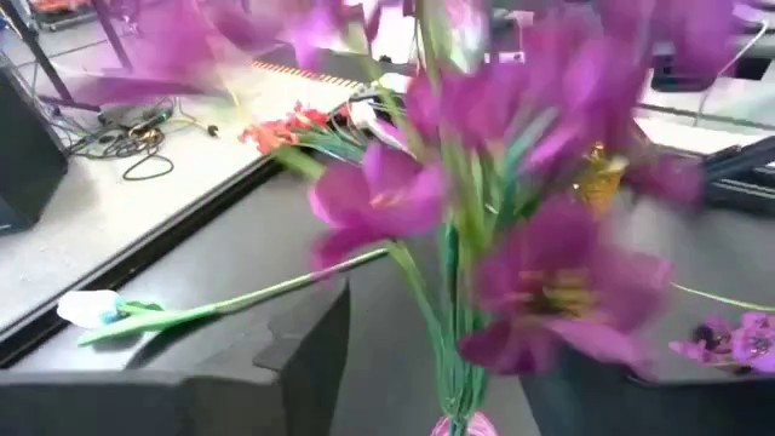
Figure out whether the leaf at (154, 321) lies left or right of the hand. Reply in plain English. Relative to the gripper, the leaf at (154, 321) is on the left.
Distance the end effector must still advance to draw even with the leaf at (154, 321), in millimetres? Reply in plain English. Counting only the direction the gripper points, the leaf at (154, 321) is ahead of the jaw tips by 208 mm.
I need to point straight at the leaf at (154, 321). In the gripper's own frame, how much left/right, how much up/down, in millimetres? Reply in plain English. Aligning the claw with the leaf at (154, 321) in the gripper's own frame takes 229 mm left and 153 mm down.
